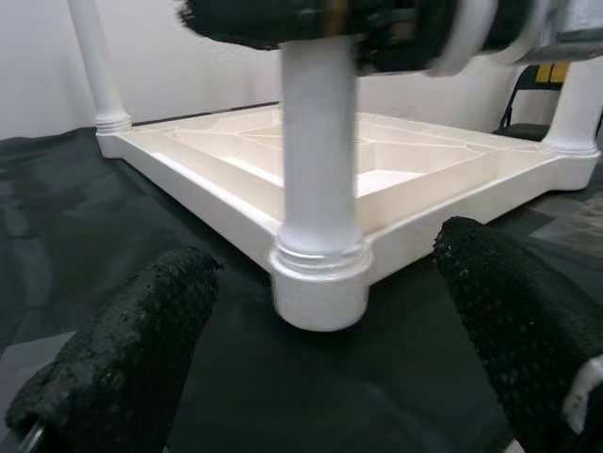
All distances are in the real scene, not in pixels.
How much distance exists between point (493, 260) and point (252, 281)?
7.03 inches

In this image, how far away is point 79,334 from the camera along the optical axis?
0.062m

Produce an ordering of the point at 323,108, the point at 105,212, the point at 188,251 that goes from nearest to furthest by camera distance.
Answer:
the point at 188,251
the point at 323,108
the point at 105,212

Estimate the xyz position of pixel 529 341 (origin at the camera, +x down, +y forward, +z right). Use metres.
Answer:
(0.020, 0.065, 0.039)

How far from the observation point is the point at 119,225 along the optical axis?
32.5cm

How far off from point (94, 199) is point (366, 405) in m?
0.343

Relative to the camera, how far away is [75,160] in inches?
20.32

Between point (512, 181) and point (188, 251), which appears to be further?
point (512, 181)

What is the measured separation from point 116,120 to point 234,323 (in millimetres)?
416

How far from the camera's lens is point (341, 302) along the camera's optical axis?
0.602ft

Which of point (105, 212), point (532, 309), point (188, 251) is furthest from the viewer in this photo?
point (105, 212)

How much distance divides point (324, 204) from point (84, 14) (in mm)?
469

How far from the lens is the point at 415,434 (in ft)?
0.470

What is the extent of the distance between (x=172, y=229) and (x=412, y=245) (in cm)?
19.1

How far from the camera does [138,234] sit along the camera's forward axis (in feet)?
1.010

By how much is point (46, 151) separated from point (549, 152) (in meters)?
0.649

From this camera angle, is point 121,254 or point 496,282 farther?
point 121,254

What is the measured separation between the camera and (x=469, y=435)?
0.142 metres

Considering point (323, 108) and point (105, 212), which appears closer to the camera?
point (323, 108)

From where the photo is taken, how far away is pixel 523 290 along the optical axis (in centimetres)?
6.7

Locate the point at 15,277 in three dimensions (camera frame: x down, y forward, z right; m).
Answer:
(0.034, 0.249, -0.190)

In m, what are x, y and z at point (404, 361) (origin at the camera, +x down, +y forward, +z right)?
(0.063, 0.177, 0.047)

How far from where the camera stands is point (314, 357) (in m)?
0.180
